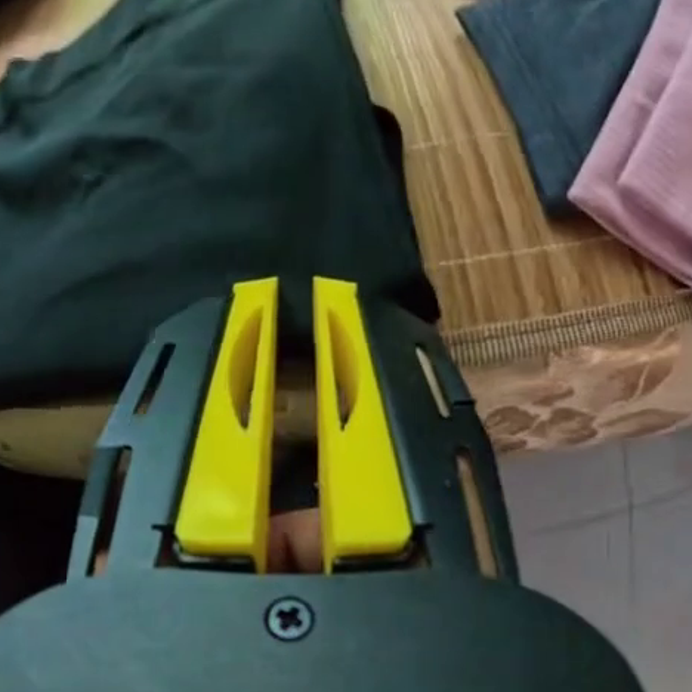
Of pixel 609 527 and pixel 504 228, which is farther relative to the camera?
pixel 609 527

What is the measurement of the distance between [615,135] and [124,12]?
436mm

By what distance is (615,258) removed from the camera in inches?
7.30

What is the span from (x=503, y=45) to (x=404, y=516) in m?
0.263

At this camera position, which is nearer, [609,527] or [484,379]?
[484,379]

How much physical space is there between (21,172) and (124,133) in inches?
4.46

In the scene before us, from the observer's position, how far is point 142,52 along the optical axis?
262 mm

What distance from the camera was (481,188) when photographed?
0.675ft

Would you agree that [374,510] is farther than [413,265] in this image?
No

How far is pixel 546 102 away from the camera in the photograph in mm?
191

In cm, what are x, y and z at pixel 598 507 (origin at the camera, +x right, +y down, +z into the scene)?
(49.7, 32.0, 70.3)

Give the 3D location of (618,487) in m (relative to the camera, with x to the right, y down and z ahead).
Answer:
(0.543, 0.284, 0.704)

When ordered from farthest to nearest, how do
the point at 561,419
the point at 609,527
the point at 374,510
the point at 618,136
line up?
the point at 609,527, the point at 561,419, the point at 618,136, the point at 374,510

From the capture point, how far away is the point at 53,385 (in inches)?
9.12

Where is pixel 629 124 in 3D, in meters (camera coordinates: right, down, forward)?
(0.148, -0.107, 0.166)

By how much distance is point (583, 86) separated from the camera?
181 mm

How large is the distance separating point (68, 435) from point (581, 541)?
2.815 feet

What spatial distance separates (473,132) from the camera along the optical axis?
212 millimetres

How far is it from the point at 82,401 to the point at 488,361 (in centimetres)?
24.6

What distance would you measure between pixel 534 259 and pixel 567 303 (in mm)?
27

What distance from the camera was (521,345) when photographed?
0.622ft

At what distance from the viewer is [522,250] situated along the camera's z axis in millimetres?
196

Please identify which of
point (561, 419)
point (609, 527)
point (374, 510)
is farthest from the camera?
point (609, 527)
